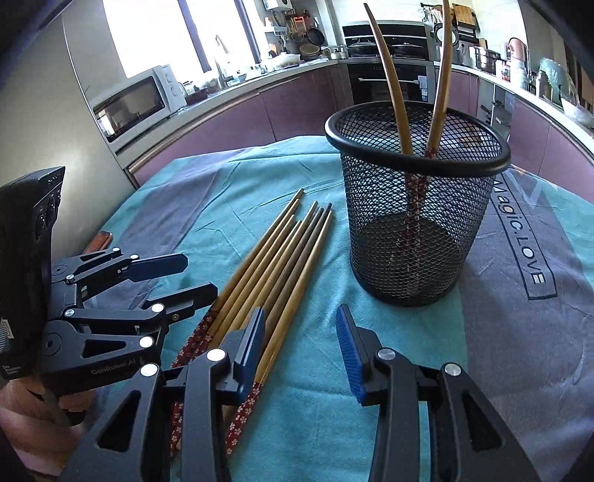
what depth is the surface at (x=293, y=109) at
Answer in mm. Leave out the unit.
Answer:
1131
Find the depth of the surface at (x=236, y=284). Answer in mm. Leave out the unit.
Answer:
163
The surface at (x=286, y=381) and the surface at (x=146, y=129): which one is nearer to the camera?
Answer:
surface at (x=286, y=381)
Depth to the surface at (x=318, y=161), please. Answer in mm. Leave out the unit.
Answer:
242
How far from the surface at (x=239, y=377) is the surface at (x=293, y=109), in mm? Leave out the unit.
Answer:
1393
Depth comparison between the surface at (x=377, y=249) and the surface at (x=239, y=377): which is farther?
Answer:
surface at (x=377, y=249)
